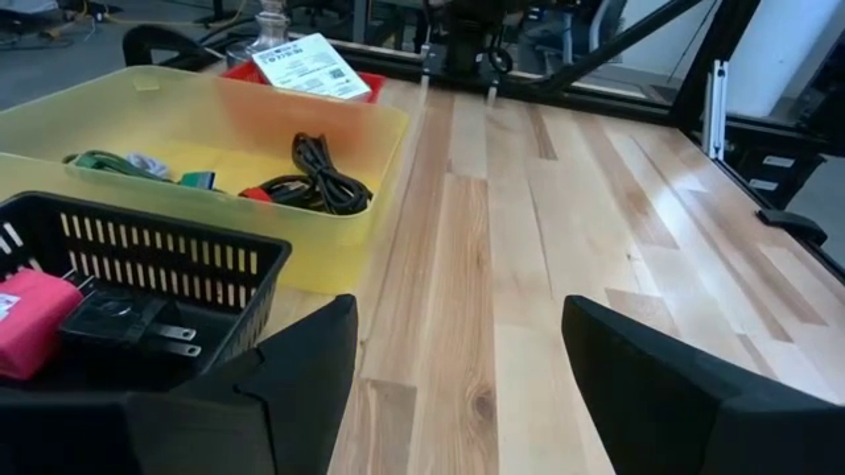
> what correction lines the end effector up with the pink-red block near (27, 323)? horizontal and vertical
Translate 193 millimeters to the left and 47 millimeters down.
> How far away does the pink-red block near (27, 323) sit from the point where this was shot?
Close to 194 millimeters.
